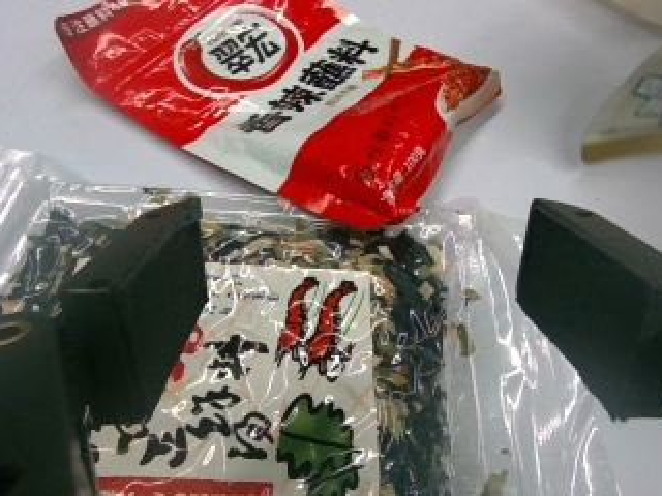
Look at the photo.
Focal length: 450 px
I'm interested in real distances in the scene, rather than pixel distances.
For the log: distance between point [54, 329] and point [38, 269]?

The segment joining point [54, 329] and point [38, 269] has a length of 13.2 cm.

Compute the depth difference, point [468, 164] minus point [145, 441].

The range offset of point [468, 164] beyond point [145, 441] is 9.4 cm.

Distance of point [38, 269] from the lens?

Along the camera's viewing axis, point [38, 269] is 17.8 cm out.

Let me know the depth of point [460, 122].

The z-distance from the camera to point [460, 122] is 25.5 cm.

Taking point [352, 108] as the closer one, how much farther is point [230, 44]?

Behind point [352, 108], at a greater camera distance, sits point [230, 44], by 3.9 cm.

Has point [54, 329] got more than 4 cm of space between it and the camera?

Yes.

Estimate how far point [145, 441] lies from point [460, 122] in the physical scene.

From point [460, 122] to point [145, 441] it is 22.0 cm.

